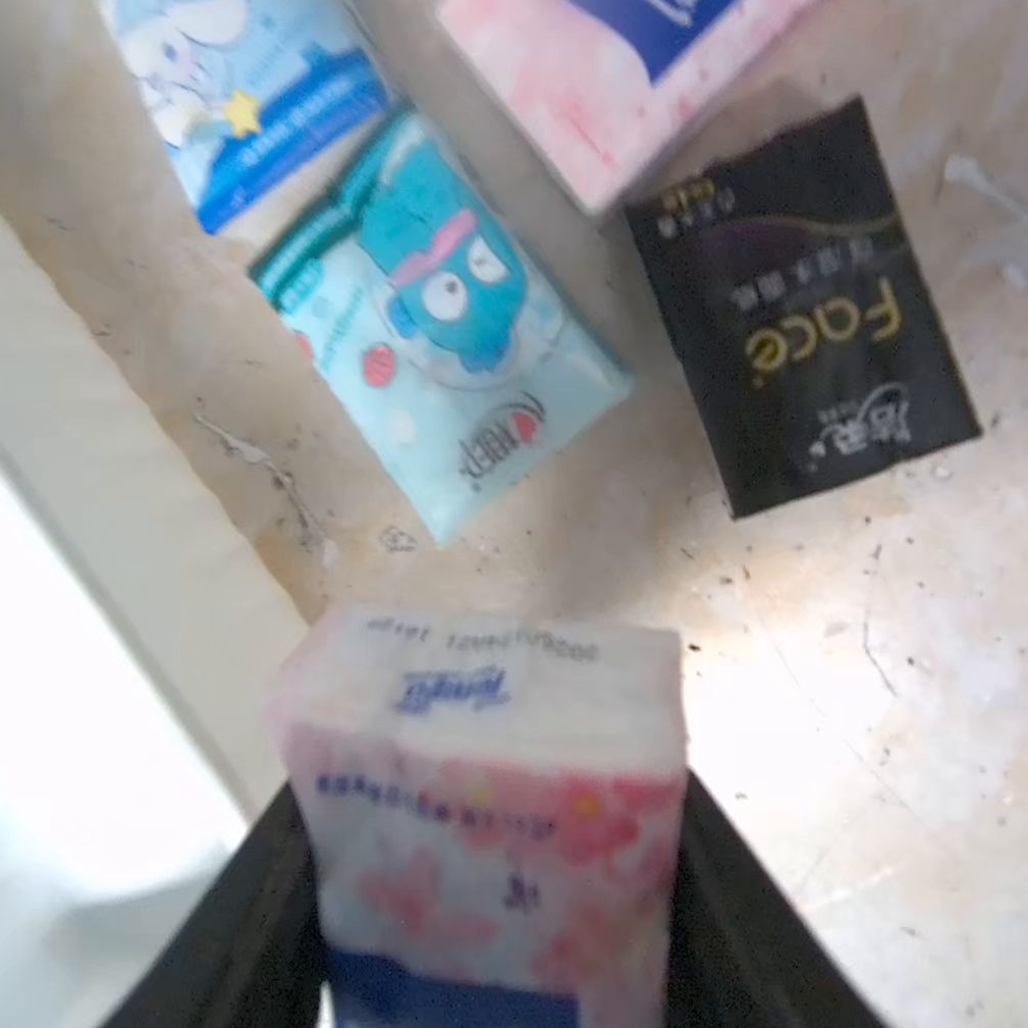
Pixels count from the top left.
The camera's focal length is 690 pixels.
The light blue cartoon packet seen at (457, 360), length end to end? about 6.7 cm
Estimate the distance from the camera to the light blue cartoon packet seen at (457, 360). about 13.6 cm
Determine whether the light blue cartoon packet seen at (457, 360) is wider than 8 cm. no
